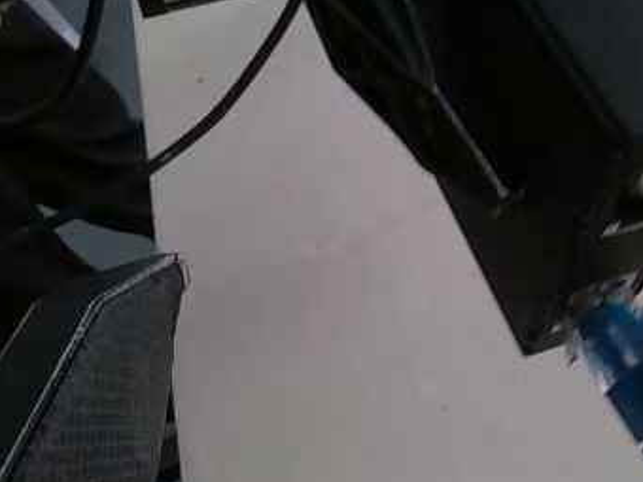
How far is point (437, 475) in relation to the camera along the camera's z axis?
0.787 ft

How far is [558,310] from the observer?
4.28 inches

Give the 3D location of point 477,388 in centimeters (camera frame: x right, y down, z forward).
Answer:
(5.3, 5.0, 24.9)

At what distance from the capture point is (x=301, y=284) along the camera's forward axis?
0.30 m

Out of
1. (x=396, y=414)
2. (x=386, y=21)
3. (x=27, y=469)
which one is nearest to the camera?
(x=27, y=469)

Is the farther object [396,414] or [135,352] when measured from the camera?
[396,414]

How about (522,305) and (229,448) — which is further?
(229,448)

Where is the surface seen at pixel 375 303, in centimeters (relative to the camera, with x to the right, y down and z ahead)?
(2.1, 2.3, 27.9)

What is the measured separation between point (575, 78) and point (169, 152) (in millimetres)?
236

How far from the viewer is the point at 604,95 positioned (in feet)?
0.27

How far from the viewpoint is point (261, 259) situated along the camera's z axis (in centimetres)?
31.1

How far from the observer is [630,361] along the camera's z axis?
9.8cm

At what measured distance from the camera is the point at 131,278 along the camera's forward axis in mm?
89

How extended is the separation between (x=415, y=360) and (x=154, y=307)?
0.600 ft

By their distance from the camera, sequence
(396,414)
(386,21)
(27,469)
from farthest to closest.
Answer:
1. (396,414)
2. (386,21)
3. (27,469)

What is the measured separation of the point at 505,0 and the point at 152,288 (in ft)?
0.18

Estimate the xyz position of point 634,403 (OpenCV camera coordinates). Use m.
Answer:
(0.043, 0.022, 0.099)

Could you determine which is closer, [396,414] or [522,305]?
[522,305]

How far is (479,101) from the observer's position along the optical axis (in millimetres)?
100

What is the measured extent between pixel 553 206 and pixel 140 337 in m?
0.05

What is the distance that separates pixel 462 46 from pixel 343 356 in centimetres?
18.5

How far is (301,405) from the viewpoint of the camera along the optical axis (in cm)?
27.2
